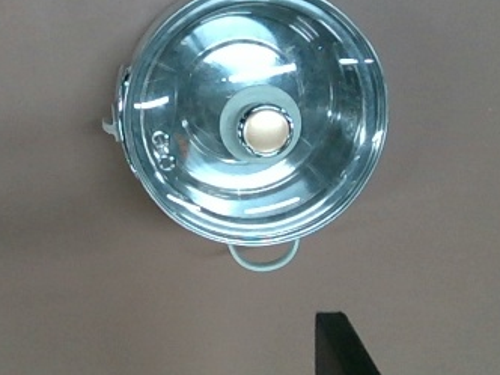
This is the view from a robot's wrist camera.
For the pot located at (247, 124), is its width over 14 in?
No
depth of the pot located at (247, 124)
The depth is 47.4 cm.
